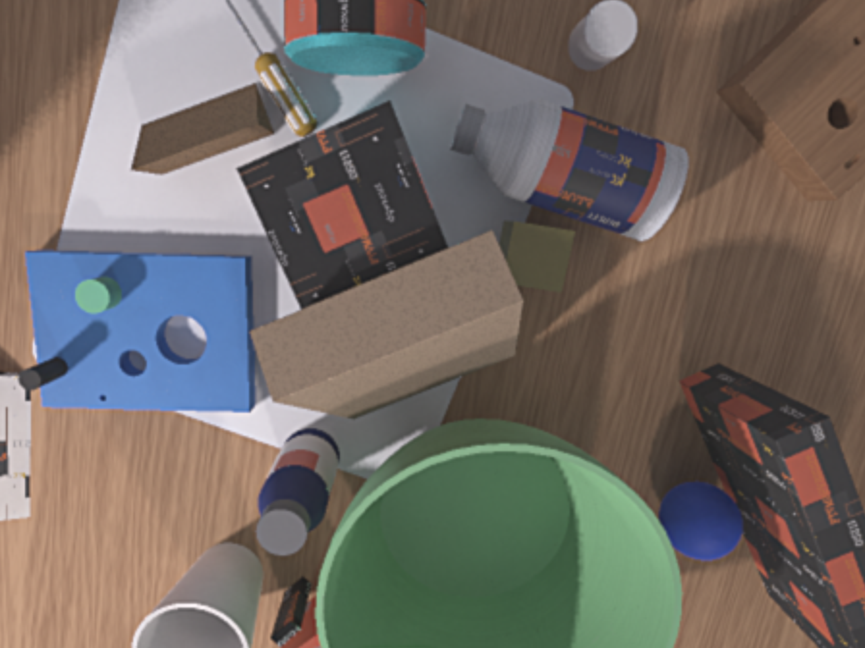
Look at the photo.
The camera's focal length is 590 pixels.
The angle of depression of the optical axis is 79°.
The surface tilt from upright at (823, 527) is 89°.
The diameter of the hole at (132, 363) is 0.02 metres.
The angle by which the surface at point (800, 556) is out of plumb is 0°.
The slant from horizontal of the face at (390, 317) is 25°.
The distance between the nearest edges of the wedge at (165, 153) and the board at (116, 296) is 0.05 metres.
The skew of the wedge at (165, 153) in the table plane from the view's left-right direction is 18°.
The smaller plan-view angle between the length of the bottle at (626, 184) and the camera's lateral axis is 18°.
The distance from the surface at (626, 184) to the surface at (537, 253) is 0.07 metres.
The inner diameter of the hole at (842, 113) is 0.02 metres.
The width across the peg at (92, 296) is 0.02 metres.
